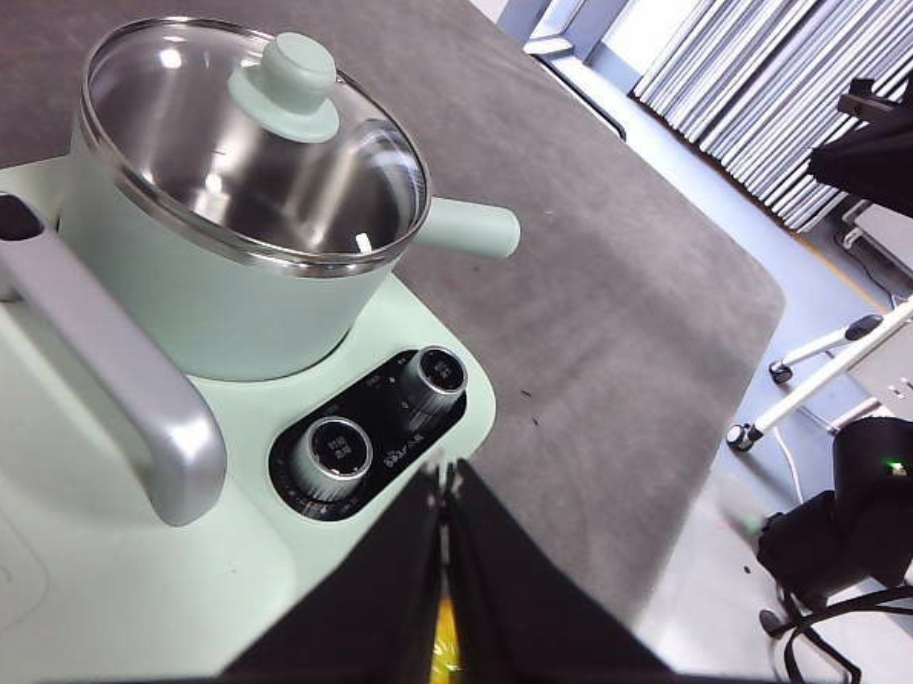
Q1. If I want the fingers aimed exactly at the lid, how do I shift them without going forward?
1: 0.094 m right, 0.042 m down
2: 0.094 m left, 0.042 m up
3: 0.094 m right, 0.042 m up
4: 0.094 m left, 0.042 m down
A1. 2: 0.094 m left, 0.042 m up

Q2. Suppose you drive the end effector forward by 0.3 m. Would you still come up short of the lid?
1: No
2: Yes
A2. 1: No

